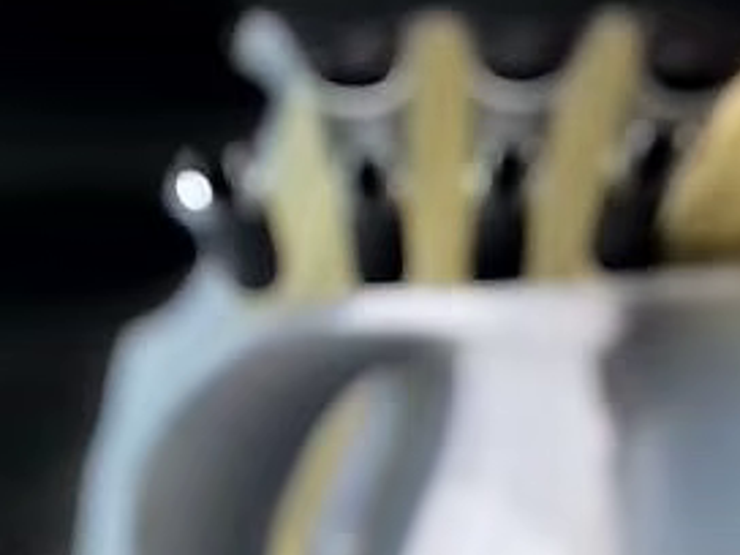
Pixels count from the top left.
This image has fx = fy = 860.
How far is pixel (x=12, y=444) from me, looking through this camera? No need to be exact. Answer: 7 centimeters
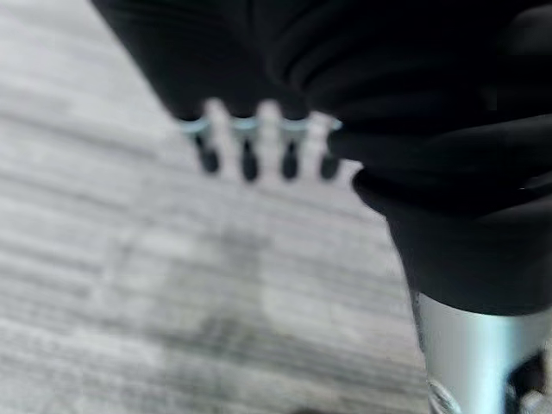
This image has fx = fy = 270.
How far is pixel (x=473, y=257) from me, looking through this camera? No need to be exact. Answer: 7 centimeters
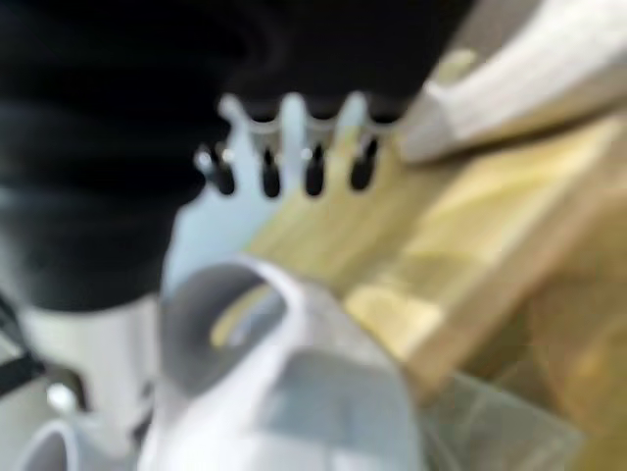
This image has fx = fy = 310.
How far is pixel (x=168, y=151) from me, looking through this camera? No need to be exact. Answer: 6 centimeters
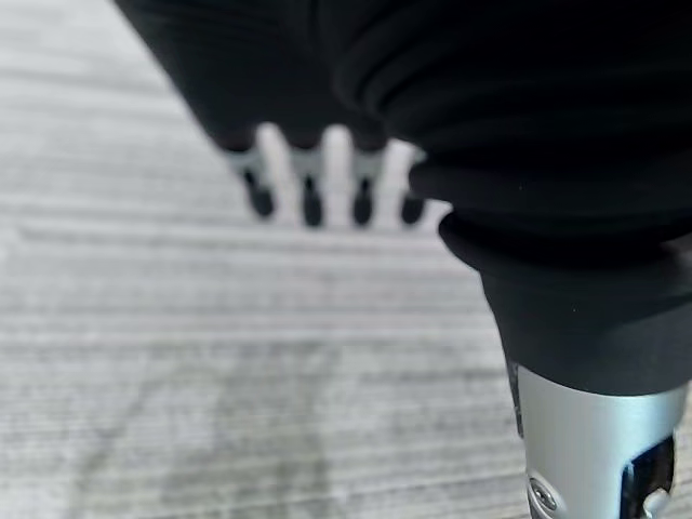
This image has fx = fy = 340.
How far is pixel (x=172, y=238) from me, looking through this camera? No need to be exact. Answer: 33 centimeters
